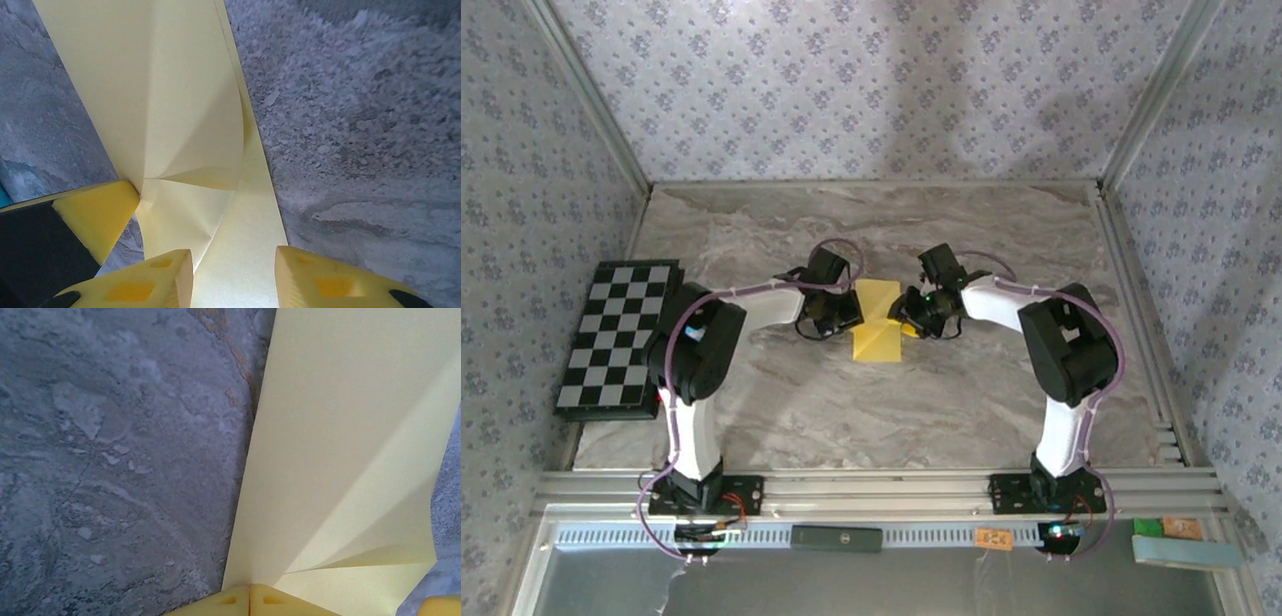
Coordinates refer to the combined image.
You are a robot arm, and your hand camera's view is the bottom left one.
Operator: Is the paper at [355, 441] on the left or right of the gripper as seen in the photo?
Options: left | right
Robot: right
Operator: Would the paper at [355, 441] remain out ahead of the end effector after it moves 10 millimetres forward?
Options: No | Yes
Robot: Yes
